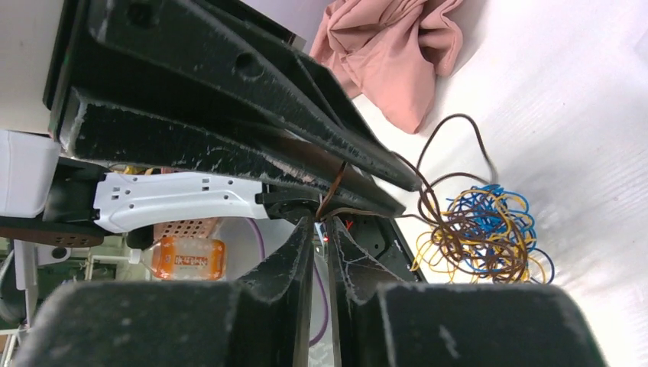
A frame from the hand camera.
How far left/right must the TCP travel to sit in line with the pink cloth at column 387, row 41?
84 mm right
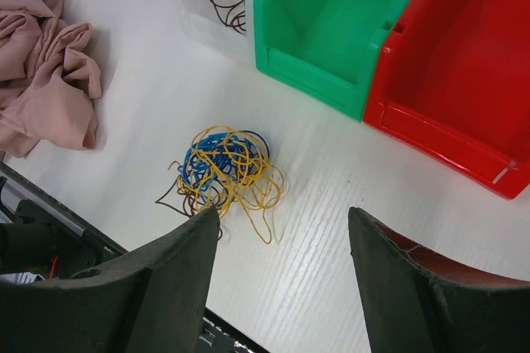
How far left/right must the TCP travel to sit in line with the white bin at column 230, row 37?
53 mm left
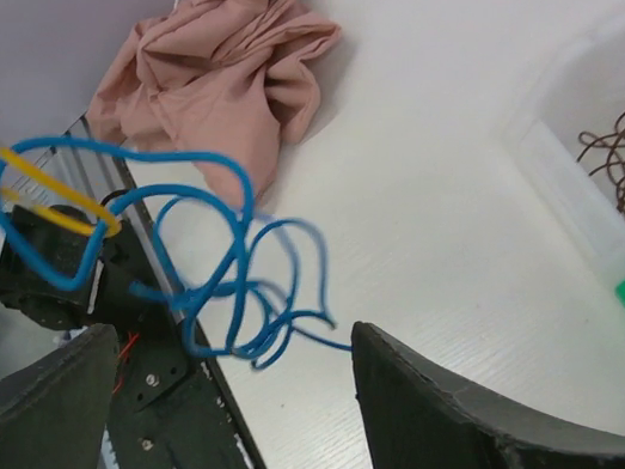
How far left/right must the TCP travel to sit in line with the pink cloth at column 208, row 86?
25 mm left
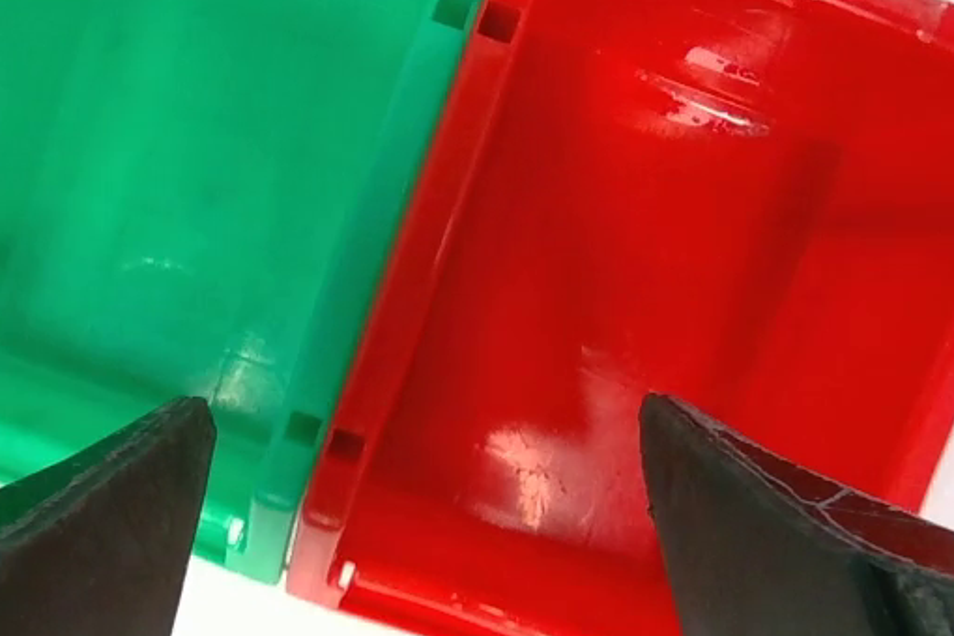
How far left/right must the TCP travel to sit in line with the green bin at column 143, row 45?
82 mm left
